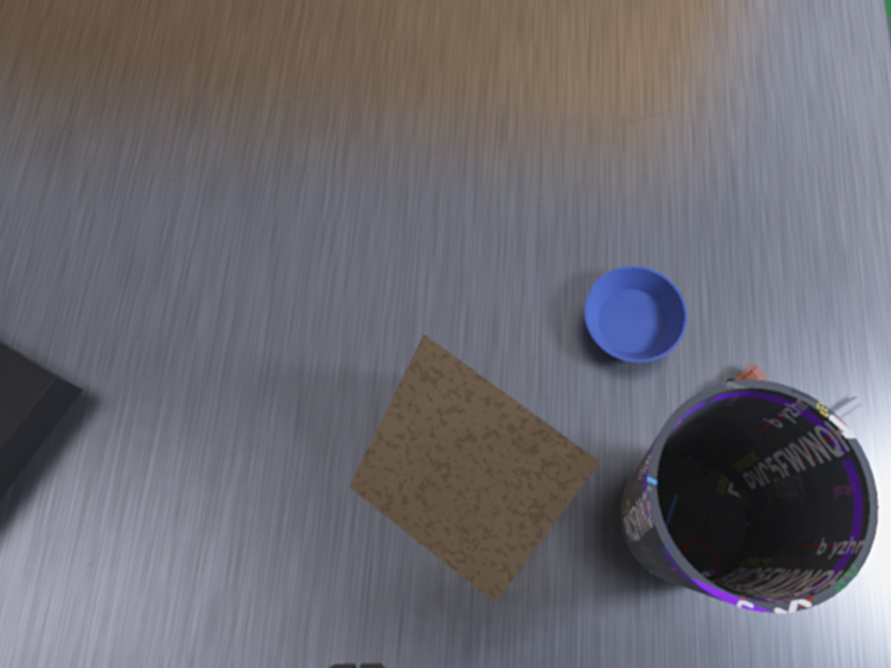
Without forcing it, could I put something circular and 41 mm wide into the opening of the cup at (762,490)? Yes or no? Yes.
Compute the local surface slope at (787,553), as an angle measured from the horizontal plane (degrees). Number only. 85
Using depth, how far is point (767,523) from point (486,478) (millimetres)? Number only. 142
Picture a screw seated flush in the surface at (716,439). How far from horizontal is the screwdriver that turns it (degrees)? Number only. 5
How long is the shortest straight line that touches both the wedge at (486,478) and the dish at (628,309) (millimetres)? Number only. 66
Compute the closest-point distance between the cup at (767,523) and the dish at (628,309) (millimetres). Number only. 48
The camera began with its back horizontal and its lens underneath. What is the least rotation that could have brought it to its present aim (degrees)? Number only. 19
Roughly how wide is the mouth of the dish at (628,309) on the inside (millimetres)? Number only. 55
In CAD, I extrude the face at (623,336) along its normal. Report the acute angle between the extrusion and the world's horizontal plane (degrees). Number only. 90
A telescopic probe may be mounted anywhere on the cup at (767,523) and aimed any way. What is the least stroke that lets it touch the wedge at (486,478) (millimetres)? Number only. 17
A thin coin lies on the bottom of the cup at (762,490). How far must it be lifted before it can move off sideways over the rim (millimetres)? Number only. 117
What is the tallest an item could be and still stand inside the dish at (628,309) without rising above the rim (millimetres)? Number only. 13
